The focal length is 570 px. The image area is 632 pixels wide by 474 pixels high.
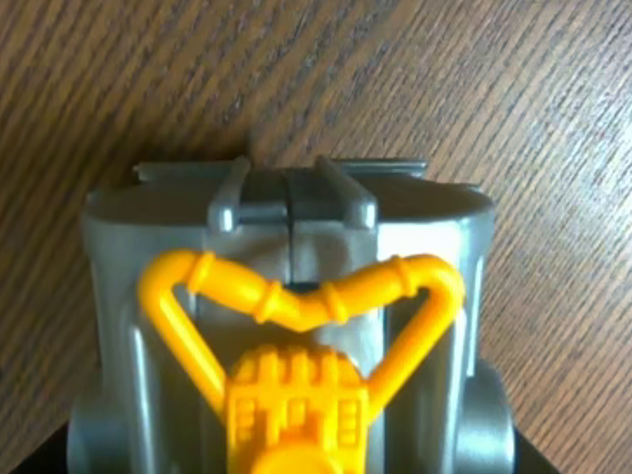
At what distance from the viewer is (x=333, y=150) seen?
0.119 metres

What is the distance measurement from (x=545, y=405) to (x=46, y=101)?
0.132 meters

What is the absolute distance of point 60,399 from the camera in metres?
0.125

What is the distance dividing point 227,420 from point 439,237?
3.1cm

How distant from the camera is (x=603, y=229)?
13.1 cm

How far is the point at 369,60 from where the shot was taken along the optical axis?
115 mm

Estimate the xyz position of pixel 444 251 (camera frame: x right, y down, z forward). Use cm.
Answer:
(1.5, 0.2, 6.7)

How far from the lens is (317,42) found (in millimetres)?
113

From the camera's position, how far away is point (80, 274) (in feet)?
0.388

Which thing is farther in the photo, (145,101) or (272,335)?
(145,101)

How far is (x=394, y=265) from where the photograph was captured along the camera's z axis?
6.2cm

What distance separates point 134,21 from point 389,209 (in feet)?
0.230

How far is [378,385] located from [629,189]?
95 mm

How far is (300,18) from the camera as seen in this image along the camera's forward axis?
0.111 meters

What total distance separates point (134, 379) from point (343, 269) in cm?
2.7

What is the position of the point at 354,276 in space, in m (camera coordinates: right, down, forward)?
(0.004, 0.004, 0.062)

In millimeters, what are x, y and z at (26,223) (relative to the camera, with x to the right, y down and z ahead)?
(-61, -3, 114)

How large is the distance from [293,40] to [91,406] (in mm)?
78

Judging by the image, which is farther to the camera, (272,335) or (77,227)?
(77,227)

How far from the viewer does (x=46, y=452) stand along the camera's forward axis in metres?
0.068

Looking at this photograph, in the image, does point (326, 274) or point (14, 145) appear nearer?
point (326, 274)
